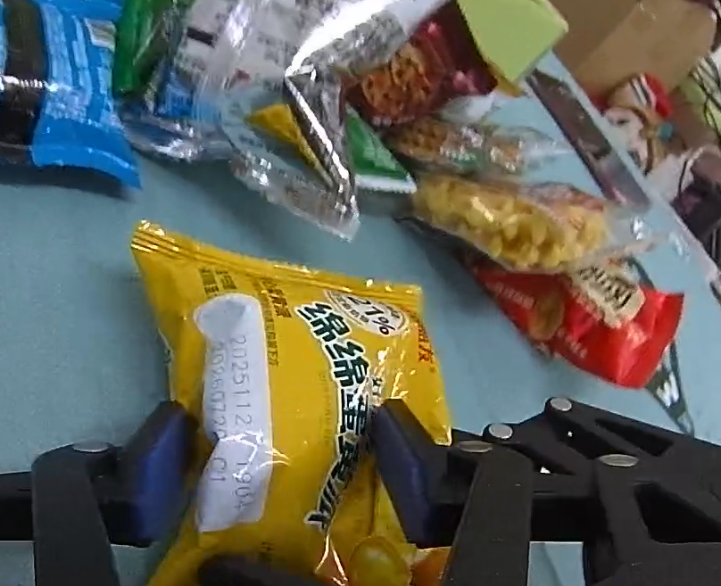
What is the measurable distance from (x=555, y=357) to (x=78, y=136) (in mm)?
236

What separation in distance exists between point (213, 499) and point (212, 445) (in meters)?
0.011

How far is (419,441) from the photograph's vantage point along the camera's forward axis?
4.95 inches

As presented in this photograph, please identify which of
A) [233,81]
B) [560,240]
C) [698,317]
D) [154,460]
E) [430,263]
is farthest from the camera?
[698,317]

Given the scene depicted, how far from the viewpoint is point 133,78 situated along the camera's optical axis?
0.226m

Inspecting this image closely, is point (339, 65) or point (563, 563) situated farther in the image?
point (563, 563)

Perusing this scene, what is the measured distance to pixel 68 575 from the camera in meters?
0.065

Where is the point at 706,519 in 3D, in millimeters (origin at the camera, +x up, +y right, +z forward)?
(-33, 51, 84)

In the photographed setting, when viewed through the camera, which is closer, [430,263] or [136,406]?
[136,406]

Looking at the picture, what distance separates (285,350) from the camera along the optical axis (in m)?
0.147

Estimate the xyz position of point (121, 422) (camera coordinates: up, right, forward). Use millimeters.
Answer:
(-35, -63, 168)

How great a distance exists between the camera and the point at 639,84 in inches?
38.18

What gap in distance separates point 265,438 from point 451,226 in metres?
0.166

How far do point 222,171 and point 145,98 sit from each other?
1.62 inches

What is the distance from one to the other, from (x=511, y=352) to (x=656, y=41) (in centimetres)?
85.2

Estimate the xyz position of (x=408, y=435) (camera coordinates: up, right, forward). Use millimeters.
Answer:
(-28, 10, 128)

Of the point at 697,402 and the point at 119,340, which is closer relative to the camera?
the point at 119,340

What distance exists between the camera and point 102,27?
0.221 meters

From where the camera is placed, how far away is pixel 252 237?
0.781 feet

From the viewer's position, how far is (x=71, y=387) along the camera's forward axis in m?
0.164

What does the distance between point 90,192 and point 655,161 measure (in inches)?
35.93

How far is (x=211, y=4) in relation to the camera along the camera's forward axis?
20.0cm

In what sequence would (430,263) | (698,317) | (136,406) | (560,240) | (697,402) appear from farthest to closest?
(698,317), (697,402), (430,263), (560,240), (136,406)
